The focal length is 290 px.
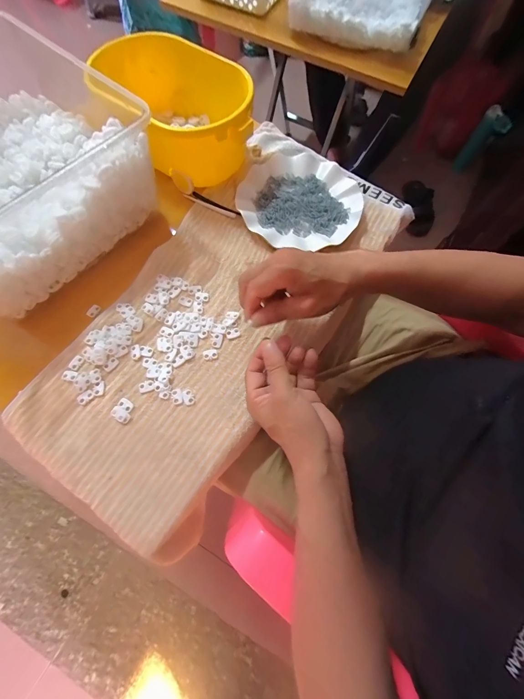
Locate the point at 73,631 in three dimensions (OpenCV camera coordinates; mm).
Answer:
(-433, 648, 661)

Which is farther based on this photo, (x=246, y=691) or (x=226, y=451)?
(x=246, y=691)

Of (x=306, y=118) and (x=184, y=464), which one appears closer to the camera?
(x=184, y=464)

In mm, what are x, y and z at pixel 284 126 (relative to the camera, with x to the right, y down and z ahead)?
(93, -934, 1206)

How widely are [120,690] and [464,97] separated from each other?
7.537ft

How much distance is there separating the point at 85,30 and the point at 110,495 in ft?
7.719

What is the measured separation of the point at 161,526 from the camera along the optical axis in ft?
0.987

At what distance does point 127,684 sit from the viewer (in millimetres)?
632

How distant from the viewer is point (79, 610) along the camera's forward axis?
0.671 m

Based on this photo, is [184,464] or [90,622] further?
[90,622]

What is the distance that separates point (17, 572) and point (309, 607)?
83.0 centimetres

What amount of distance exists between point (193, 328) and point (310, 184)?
0.301m

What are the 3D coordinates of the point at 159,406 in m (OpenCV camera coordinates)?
(-0.123, 0.069, 0.344)

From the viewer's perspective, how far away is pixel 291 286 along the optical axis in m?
0.282

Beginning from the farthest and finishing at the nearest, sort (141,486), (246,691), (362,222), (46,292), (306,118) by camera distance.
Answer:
(306,118), (246,691), (362,222), (46,292), (141,486)

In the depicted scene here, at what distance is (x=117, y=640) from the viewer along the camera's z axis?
65.5cm

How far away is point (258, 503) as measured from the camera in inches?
14.31

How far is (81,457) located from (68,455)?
1.4 cm

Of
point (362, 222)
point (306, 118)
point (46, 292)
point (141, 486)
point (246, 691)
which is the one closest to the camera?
point (141, 486)

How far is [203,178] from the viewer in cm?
43.7

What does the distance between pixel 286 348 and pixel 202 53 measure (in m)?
0.460

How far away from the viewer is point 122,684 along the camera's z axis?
24.79 inches

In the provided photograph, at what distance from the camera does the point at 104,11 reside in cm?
148.6
